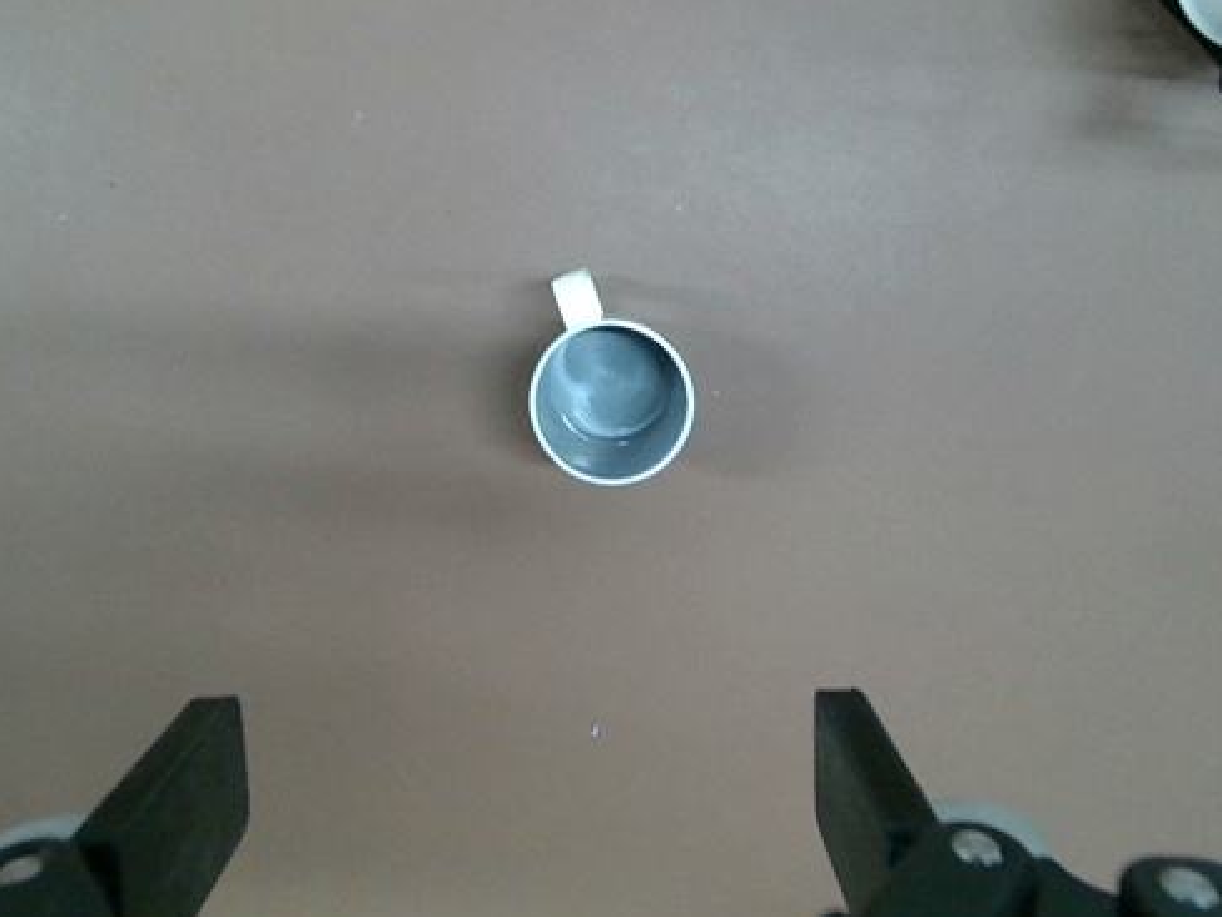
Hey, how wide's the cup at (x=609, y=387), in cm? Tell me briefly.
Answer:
Close to 9.8 cm.
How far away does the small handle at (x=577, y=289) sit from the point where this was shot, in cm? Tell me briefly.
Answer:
It's about 56.8 cm away.
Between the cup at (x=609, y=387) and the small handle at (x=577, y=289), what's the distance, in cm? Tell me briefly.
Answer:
6.0 cm or so.
